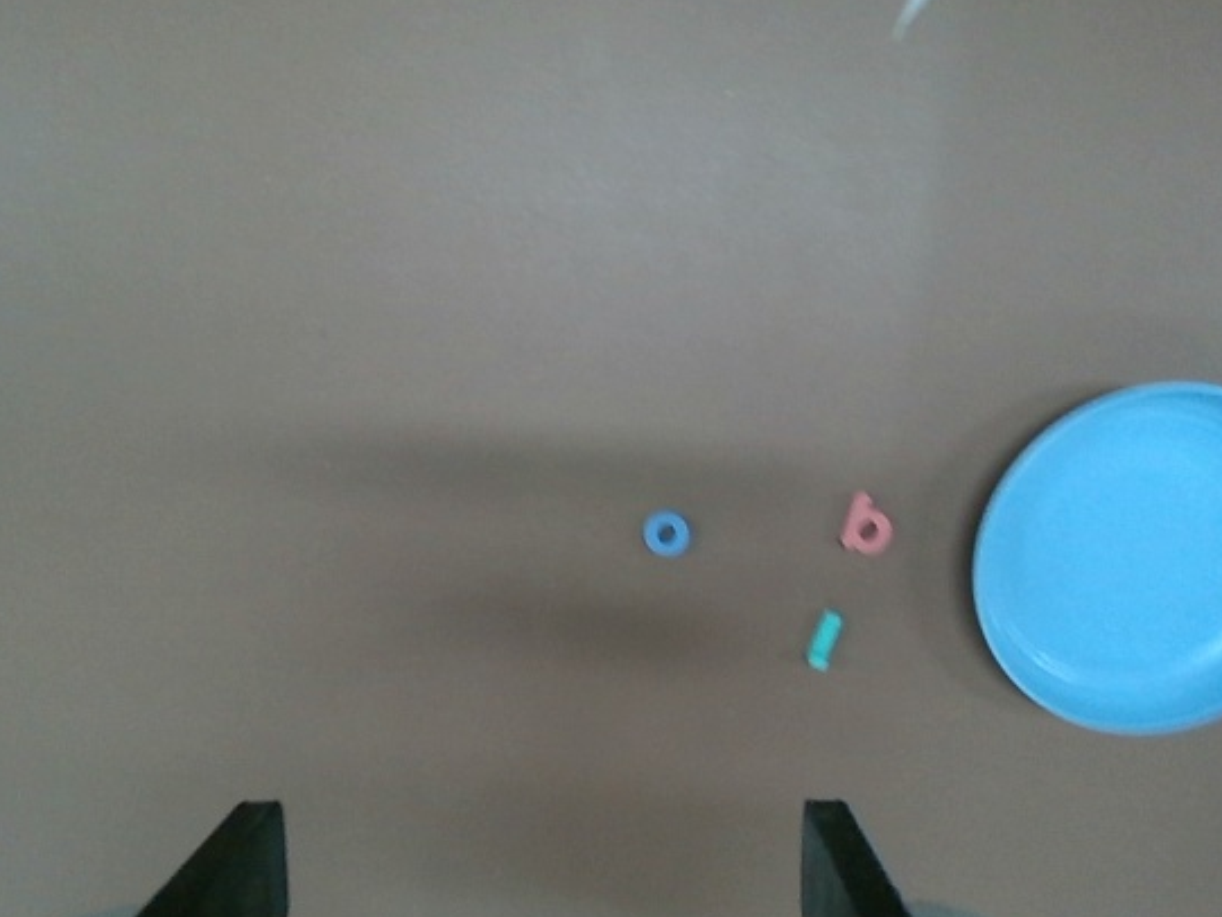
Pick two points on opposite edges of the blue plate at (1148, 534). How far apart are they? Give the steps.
Actual span ~ 19.7 cm
Edge pixels: (1145, 387), (1145, 732)
Span in the image = 732 - 387 = 345 px
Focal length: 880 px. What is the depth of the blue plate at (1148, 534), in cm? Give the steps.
Depth = focal length * actual span / span in the image = 880 * 19.7 / 345 = 50.2 cm
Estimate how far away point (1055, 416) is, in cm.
48.2
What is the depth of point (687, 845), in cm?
54.1
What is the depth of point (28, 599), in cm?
52.1
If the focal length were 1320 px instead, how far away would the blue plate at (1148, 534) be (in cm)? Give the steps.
Depth = focal length * actual span / span in the image = 1320 * 19.7 / 345 = 75.4 cm
